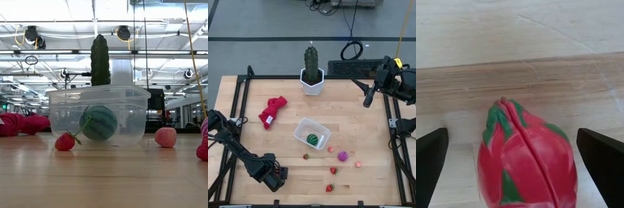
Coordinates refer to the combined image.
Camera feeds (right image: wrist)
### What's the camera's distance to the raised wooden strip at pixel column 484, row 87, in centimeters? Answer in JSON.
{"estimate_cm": 10}

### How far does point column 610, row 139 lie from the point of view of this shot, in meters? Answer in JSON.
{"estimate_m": 0.09}

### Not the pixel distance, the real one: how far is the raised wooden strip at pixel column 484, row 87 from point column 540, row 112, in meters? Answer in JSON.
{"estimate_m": 0.04}

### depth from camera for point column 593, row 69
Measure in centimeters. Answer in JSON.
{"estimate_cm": 11}

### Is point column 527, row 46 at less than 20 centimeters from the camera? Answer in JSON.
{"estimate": true}

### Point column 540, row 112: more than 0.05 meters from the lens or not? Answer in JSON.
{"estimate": true}

